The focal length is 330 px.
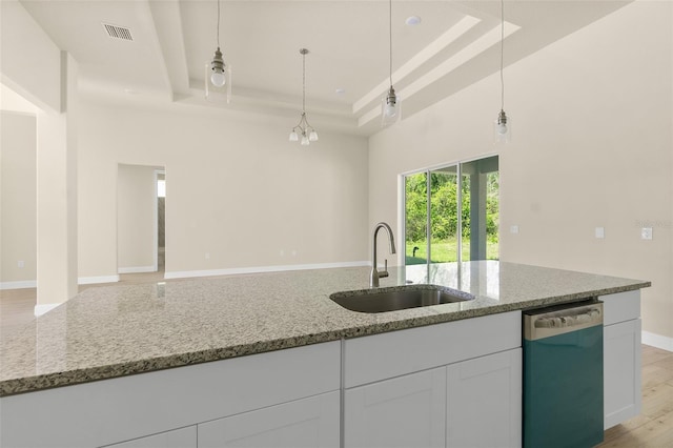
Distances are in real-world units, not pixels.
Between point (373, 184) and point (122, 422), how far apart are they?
7332 millimetres

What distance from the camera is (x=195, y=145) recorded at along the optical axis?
255 inches

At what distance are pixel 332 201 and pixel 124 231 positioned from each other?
15.2 feet

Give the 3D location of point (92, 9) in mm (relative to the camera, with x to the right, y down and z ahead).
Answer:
(-2298, -2012, 3062)

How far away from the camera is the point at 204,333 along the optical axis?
94cm

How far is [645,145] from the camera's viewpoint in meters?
3.04

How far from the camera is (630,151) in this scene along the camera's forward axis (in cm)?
315

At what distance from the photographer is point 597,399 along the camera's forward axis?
60.9 inches

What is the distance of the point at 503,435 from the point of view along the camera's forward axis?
52.2 inches

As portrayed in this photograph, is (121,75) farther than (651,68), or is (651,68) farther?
(121,75)

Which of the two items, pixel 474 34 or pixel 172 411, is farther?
pixel 474 34

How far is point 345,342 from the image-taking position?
102 cm

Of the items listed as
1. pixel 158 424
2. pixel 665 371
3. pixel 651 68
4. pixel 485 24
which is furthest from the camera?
pixel 485 24

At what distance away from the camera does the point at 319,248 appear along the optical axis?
752 centimetres

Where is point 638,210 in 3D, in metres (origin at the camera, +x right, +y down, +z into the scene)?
(2.87, -0.12, 3.09)

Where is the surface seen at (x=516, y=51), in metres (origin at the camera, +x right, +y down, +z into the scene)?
(2.17, -2.08, 3.92)

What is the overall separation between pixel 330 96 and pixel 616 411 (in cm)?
575

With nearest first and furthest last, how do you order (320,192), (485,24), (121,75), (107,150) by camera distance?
(485,24) → (121,75) → (107,150) → (320,192)

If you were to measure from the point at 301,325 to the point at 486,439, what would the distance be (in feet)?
3.03

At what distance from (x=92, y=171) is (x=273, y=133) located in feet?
11.3

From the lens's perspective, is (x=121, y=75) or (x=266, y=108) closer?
(x=121, y=75)

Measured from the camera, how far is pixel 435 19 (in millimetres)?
3717

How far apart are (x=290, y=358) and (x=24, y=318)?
474 cm
